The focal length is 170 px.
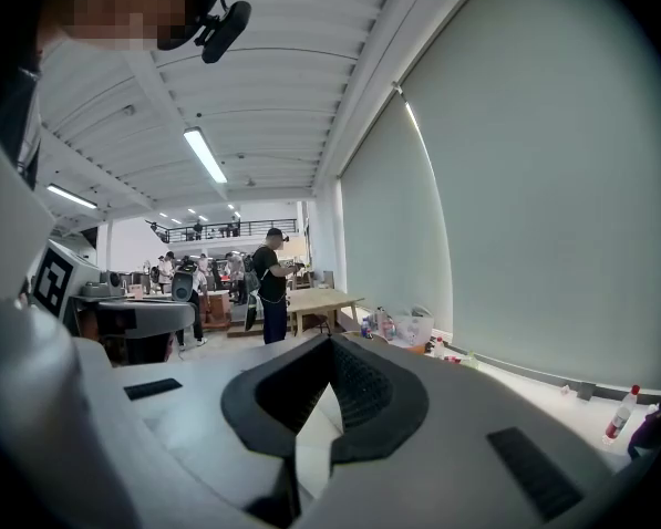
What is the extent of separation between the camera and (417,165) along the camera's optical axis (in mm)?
1052

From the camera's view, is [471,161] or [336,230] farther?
[336,230]

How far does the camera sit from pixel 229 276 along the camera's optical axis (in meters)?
3.779

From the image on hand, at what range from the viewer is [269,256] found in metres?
1.729

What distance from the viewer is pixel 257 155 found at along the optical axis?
85.66 inches

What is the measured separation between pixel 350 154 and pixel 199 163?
2.342m

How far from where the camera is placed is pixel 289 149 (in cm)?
218.8

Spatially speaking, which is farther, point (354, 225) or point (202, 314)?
point (202, 314)

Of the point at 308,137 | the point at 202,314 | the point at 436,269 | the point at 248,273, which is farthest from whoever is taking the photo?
the point at 202,314

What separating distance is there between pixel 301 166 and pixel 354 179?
123.0 cm

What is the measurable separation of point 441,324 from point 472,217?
78.8 centimetres

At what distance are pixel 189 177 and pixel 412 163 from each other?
3.552 meters

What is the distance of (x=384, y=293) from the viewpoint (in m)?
1.714

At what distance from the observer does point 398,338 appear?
1.389 meters

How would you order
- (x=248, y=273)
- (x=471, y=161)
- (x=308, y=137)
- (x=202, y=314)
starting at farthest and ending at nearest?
(x=202, y=314) → (x=308, y=137) → (x=248, y=273) → (x=471, y=161)

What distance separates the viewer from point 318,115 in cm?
158.9

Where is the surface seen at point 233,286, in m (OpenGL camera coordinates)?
(-2.397, -0.557, -3.789)

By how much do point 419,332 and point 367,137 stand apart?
205.8 centimetres

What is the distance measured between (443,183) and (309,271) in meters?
3.693

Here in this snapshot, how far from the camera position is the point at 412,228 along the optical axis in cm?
123.7

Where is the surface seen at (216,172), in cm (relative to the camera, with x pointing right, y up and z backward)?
(-164.1, 130.5, -191.7)

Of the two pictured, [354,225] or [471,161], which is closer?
[471,161]

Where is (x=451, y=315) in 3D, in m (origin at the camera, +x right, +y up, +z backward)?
(0.829, -0.365, -0.997)
